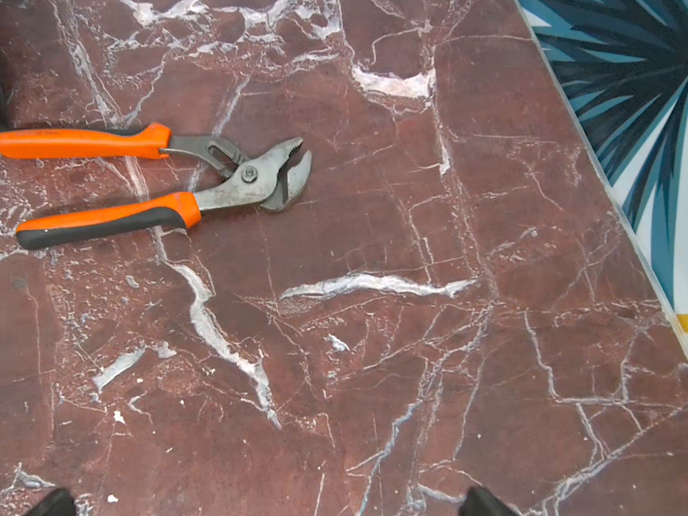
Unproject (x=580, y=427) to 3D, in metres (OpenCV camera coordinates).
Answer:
(0.142, 0.100, 0.272)

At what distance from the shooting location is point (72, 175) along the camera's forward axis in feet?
0.778

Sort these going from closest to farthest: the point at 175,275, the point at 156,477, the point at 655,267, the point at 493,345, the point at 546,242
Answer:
1. the point at 156,477
2. the point at 175,275
3. the point at 493,345
4. the point at 546,242
5. the point at 655,267

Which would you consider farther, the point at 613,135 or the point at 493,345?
the point at 613,135

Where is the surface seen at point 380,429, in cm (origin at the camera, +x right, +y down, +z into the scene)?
(1.9, 9.7, 23.9)

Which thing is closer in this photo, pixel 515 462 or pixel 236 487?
pixel 236 487

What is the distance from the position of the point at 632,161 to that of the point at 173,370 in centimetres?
39.8

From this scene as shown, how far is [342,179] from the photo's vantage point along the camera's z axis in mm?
286

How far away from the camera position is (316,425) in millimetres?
230

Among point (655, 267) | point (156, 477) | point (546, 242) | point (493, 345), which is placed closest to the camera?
point (156, 477)

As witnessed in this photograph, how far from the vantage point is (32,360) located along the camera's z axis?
19.7 cm

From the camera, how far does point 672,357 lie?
0.997 feet

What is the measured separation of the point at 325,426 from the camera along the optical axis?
0.759 feet

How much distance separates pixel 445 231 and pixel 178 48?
9.18 inches

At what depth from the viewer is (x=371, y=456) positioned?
23.3 centimetres

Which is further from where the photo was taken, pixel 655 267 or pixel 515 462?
pixel 655 267

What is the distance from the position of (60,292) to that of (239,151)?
144 millimetres

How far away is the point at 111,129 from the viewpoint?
0.780 feet

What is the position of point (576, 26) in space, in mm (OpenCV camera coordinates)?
(198, -189, 408)

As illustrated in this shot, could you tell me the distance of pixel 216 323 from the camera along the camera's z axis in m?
0.233

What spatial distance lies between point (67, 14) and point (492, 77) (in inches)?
13.05

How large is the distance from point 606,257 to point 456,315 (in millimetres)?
120

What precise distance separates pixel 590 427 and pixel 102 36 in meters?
0.418
